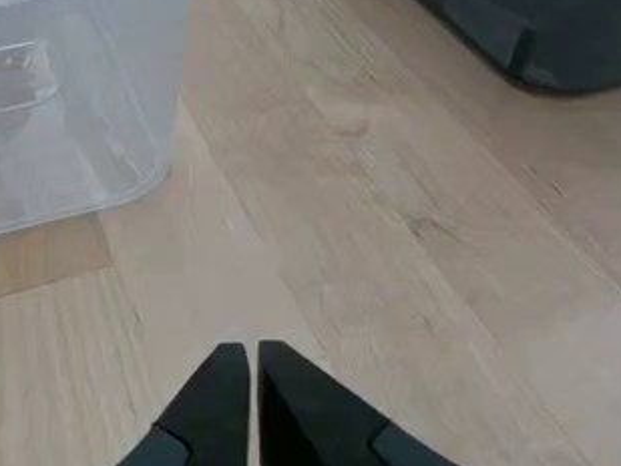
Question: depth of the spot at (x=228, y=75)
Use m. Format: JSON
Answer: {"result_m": 0.267}

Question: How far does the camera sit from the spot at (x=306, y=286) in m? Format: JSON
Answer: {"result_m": 0.199}

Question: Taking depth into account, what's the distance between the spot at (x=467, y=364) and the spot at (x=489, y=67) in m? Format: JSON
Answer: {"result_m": 0.147}

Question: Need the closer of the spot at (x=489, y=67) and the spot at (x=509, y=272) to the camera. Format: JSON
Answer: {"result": "spot at (x=509, y=272)"}

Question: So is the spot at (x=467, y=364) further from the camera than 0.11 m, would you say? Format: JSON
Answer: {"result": true}

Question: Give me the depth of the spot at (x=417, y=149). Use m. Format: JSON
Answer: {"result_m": 0.248}

